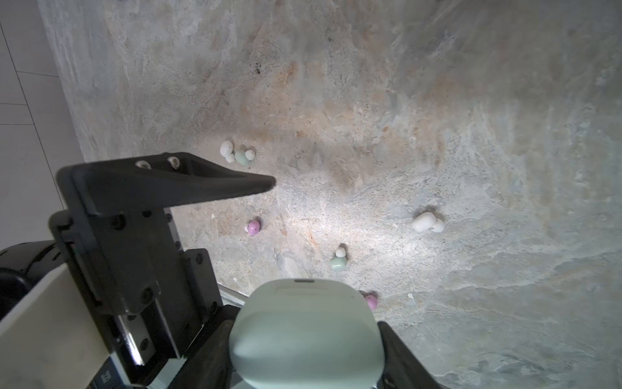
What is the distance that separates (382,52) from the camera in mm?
196

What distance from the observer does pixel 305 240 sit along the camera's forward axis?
29.2 centimetres

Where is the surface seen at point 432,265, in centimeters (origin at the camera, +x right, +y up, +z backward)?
(13.7, -5.8, -22.8)

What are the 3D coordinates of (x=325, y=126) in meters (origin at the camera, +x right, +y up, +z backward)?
(0.027, 0.081, -0.237)

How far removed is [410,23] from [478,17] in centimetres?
4.6

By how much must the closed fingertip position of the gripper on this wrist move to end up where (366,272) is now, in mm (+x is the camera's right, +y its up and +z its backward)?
(78, -24, -169)

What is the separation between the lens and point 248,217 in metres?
0.327

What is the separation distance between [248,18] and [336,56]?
0.113m

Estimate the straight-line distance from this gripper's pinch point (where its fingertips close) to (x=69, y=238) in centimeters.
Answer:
11.9

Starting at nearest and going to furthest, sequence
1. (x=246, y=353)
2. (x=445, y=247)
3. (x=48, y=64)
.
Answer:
(x=246, y=353) < (x=445, y=247) < (x=48, y=64)

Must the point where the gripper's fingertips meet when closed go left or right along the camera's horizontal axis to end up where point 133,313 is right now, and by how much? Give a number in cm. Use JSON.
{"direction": "left", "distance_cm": 9.1}

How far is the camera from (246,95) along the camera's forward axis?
271 millimetres

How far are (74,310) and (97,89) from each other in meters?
0.483

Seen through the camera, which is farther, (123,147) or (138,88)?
(123,147)

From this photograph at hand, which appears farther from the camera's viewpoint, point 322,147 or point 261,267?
point 261,267

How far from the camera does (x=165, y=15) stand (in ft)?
0.957

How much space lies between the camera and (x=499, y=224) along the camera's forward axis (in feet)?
0.631

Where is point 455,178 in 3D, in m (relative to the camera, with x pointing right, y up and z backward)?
(0.140, 0.024, -0.198)

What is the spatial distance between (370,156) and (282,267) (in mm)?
194

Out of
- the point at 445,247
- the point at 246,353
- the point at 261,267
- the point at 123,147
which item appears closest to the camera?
the point at 246,353

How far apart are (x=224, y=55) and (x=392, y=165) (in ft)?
0.772

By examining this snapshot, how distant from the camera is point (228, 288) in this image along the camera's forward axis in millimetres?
402

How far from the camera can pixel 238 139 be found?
29.5 cm

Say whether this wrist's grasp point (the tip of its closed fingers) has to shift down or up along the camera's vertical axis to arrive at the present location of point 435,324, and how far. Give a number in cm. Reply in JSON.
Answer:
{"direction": "down", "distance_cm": 7.2}

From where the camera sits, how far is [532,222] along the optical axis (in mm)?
182

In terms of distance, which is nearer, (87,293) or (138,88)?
(87,293)

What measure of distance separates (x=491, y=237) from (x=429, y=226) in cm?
5.2
